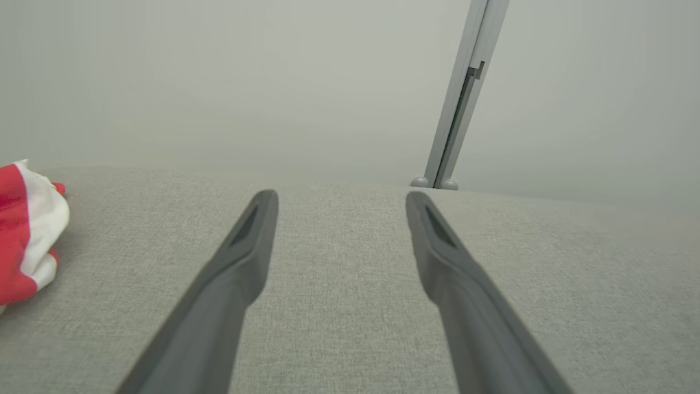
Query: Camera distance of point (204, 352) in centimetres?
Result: 6.3 centimetres
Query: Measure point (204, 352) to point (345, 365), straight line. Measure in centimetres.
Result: 17.0 centimetres
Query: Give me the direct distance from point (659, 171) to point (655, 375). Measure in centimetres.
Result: 77.3 centimetres
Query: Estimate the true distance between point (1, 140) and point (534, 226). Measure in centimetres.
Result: 101.1 centimetres
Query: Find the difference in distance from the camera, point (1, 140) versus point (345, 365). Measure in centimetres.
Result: 46.8 centimetres
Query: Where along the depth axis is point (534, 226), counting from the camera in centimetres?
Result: 38.8 centimetres
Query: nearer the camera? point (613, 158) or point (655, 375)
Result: point (655, 375)
